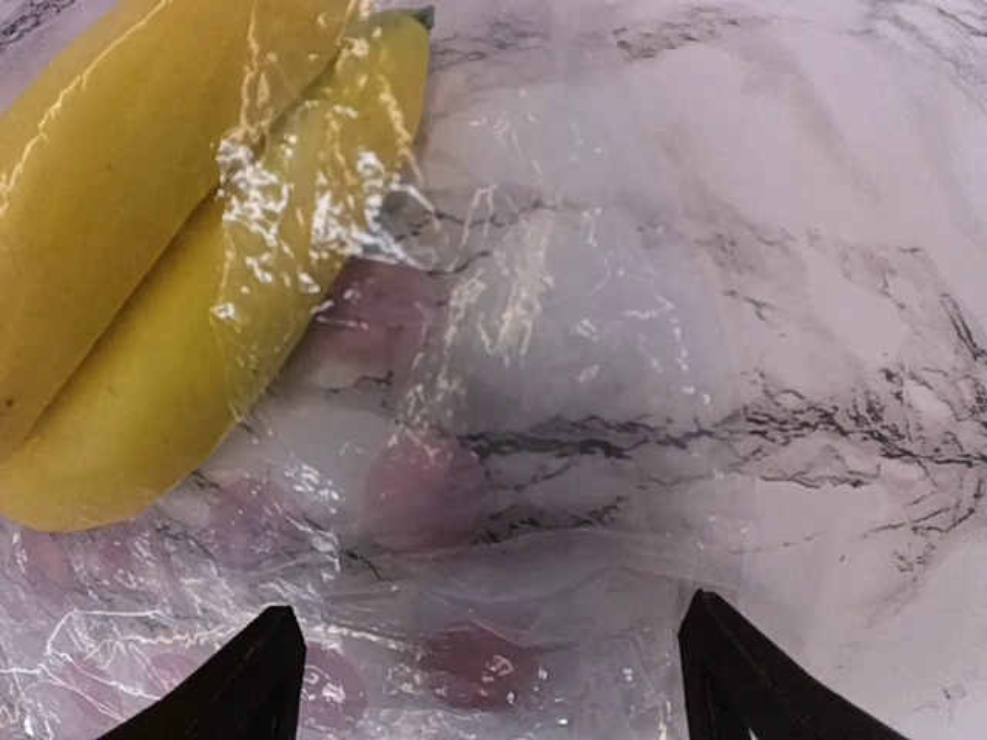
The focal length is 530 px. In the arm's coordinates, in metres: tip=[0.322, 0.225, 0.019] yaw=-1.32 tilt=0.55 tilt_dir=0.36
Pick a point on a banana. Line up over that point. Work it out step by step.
Banana: pixel (207, 330)
Going straight down, the gripper lands at: (495, 613)
Gap right in the image ≈ -0.042 m
Gap up in the image ≈ 0.055 m
Image right, in the arm's axes = (cos(yaw), sin(yaw)) = (cos(-1.32), sin(-1.32)) = (0.248, -0.969)
Image up, in the arm's axes = (-sin(yaw), cos(yaw)) = (0.969, 0.248)
Move = gap right × image right + gap up × image up = -0.042 × (0.248, -0.969) + 0.055 × (0.969, 0.248) = (0.043, 0.054) m
Goal = tip + move = (0.322, 0.225) + (0.043, 0.054) = (0.365, 0.279) m
Length of the move = √(0.043² + 0.054²) = 0.069 m
Lined up already (within 0.02 m)? 0.069 ≥ 0.02, so no
